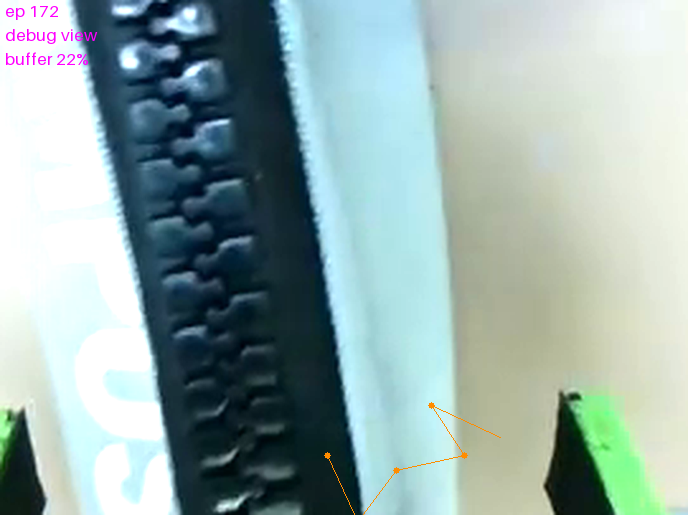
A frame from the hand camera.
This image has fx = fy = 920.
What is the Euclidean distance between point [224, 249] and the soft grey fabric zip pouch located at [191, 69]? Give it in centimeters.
2.4 cm
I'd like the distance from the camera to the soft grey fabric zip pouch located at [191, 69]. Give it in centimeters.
11.6 cm
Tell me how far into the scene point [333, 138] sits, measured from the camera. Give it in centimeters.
13.7 cm
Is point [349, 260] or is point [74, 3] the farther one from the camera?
point [349, 260]
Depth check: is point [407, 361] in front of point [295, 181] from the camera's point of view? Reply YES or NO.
NO
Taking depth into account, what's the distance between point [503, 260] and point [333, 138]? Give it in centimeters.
9.7 cm
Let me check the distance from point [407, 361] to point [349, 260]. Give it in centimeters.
3.0 cm
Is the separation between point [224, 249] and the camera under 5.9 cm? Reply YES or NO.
NO
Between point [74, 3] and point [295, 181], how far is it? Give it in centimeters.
3.8 cm
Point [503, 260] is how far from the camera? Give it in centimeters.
22.3 cm
